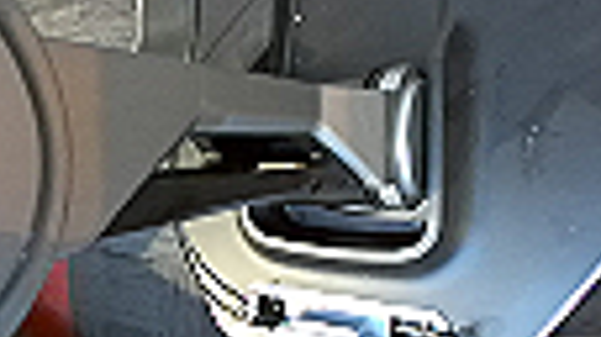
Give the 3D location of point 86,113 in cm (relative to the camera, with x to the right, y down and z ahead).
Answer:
(-7.5, -2.0, 16.0)

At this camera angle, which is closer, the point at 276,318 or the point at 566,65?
the point at 566,65

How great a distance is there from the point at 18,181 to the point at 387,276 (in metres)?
0.378

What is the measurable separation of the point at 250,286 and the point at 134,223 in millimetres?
353

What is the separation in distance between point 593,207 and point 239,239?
344mm

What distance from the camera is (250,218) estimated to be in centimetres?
49.8

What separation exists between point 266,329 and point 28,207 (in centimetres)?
40.8

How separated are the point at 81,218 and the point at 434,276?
13.54 inches

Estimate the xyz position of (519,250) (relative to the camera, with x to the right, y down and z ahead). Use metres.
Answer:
(0.183, 0.069, 0.394)

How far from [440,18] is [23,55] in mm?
400

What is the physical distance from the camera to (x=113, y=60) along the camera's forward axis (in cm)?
16.9

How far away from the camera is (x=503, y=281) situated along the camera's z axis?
0.398 metres

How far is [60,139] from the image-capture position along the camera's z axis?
0.125 metres

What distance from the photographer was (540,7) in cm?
40.2

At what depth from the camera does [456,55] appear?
0.432 meters

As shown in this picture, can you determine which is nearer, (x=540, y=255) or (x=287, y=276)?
(x=540, y=255)

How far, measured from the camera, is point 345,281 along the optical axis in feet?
1.527

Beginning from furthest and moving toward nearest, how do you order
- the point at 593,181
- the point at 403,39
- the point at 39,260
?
the point at 403,39
the point at 593,181
the point at 39,260

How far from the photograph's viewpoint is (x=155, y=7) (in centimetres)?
62.9

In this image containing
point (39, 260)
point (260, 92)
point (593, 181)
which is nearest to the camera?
point (39, 260)

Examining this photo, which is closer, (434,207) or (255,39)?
(434,207)

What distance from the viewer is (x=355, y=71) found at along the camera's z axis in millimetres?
502

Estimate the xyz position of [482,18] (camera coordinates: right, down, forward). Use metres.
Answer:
(0.159, -0.131, 0.424)
